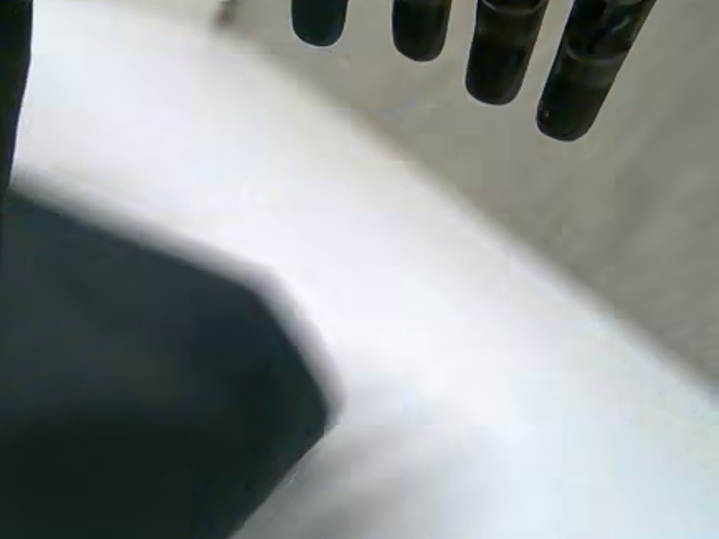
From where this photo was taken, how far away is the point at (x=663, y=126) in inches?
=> 23.6 in.
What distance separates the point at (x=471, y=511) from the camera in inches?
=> 11.9 in.
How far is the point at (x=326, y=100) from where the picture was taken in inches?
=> 31.7 in.
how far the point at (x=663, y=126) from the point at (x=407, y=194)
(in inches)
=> 9.0 in.
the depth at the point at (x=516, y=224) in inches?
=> 27.2 in.
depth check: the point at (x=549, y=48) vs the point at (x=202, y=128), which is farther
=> The point at (x=549, y=48).
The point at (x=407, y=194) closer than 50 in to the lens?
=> Yes.
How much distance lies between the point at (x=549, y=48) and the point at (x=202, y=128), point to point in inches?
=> 13.5 in.
